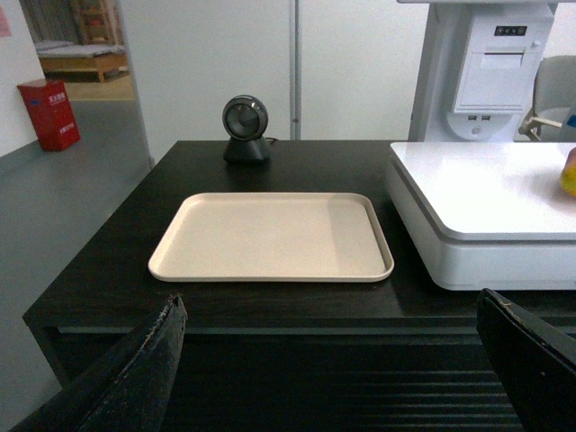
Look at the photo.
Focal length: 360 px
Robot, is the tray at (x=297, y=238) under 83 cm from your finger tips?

yes

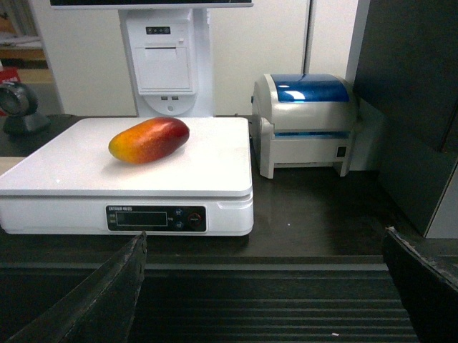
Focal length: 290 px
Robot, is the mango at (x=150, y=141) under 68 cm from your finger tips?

yes

